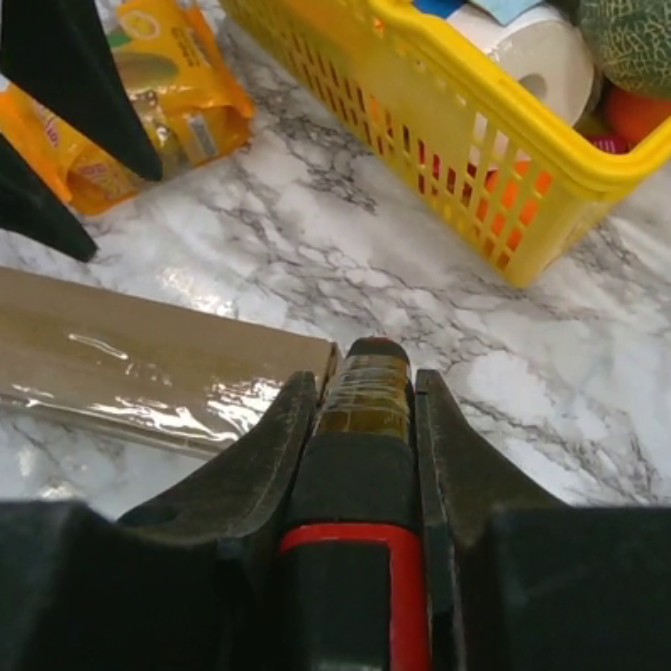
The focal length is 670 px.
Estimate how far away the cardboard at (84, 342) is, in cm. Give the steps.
Real size ≈ 6.4 cm
Edge pixels: (66, 423), (97, 288)
Apparent size = sqrt((97 - 66)^2 + (423 - 288)^2) = 139 px
Depth = focal length * real size / apparent size = 670 * 6.4 / 139 = 30.8 cm
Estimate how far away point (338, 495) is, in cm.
9.2
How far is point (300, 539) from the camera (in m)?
0.09
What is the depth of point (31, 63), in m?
0.26
